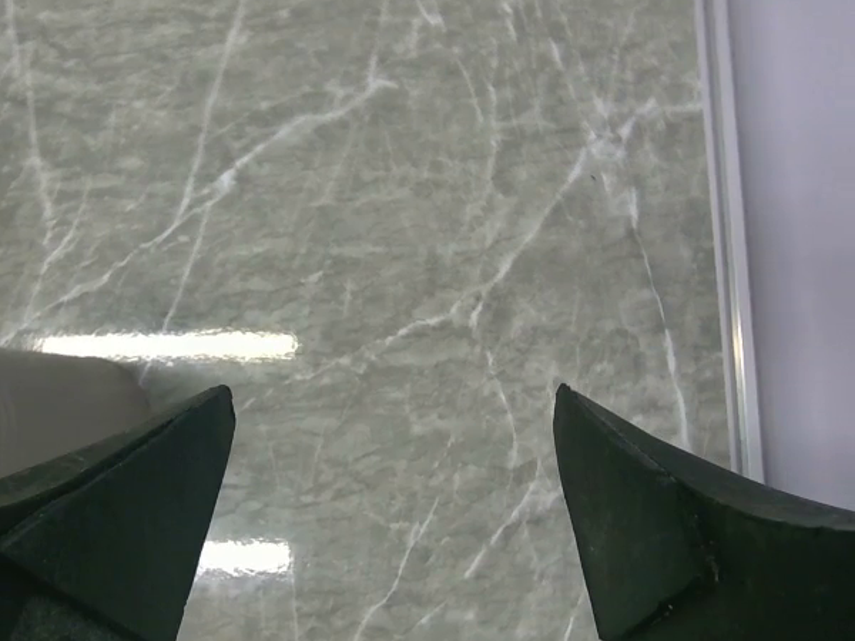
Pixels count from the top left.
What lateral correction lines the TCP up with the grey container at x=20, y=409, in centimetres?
Left: 19.3 cm.
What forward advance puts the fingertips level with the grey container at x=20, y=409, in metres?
0.067 m.
